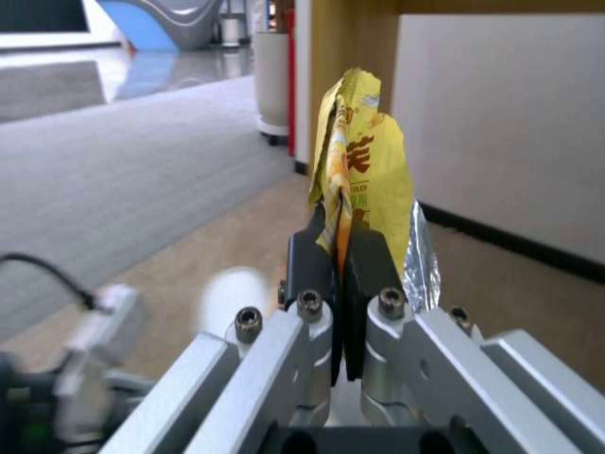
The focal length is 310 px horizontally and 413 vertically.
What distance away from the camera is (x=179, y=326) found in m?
0.849

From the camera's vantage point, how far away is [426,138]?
117.8 centimetres

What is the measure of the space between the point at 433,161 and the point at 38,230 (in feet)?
5.200

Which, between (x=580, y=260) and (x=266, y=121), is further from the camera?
(x=266, y=121)

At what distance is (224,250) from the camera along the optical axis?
1.105m

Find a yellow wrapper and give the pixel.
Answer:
(363, 157)

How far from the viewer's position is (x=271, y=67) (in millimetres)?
1762

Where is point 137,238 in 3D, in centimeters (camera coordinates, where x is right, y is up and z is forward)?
(-64.1, -3.7, 118.2)

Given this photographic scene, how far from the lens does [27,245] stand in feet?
3.770

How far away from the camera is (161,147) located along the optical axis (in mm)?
1937

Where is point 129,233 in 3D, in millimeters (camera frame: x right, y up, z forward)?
(-683, -23, 1204)

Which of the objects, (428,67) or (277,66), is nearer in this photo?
(428,67)

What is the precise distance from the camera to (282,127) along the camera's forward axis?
74.52 inches

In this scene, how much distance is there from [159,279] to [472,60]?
3.830ft

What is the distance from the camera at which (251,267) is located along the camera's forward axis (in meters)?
1.035

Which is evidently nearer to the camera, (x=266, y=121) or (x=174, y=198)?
(x=174, y=198)

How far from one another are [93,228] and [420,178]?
133.2 centimetres

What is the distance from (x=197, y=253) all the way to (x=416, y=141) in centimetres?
89.2
